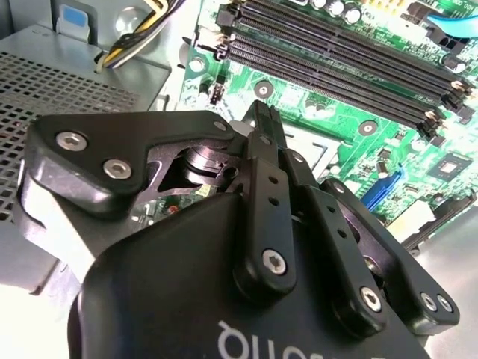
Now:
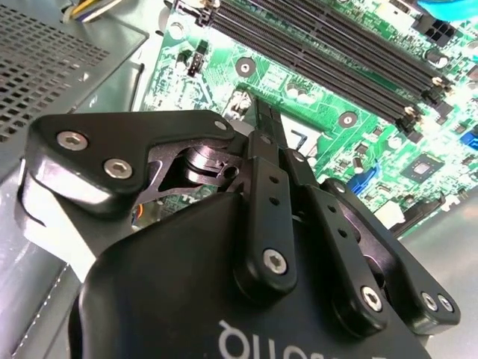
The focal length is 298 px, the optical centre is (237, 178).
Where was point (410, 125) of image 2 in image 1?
[432, 130]
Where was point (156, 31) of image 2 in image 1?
[178, 65]
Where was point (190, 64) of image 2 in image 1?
[211, 93]
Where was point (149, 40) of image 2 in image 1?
[172, 73]
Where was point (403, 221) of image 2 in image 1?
[434, 219]
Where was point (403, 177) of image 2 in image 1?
[430, 177]
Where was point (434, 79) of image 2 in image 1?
[453, 83]
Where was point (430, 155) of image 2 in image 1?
[457, 154]
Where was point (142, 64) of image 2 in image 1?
[167, 95]
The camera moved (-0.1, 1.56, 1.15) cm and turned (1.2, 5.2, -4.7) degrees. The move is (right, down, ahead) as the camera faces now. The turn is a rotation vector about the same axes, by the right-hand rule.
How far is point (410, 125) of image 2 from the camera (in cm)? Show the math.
Same point in image 1: (432, 130)
Lens distortion: small
Corrected for the turn = (432, 130) rotated by (-1.2, -5.2, 4.7) degrees = (398, 153)
Shift in y = 153 - 125 = 28 px
Pixels from centre = 153 - 178 = -25 px
Depth = (focal length * move down - pixels from centre * move ahead) / shift = (298 * 1.56 - (-25) * 1.15) / 28 = (464.88 - (-28.75)) / 28 = 493.63 / 28 = 17.6 cm
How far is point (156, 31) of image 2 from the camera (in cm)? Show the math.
Same point in image 1: (178, 65)
Lens distortion: small
Corrected for the turn = (178, 65) rotated by (-1.2, -5.2, 4.7) degrees = (159, 64)
Shift in y = 64 - 31 = 33 px
Pixels from centre = 64 - 178 = -114 px
Depth = (focal length * move down - pixels from centre * move ahead) / shift = (298 * 1.56 - (-114) * 1.15) / 33 = (464.88 - (-131.1)) / 33 = 595.98 / 33 = 18.1 cm
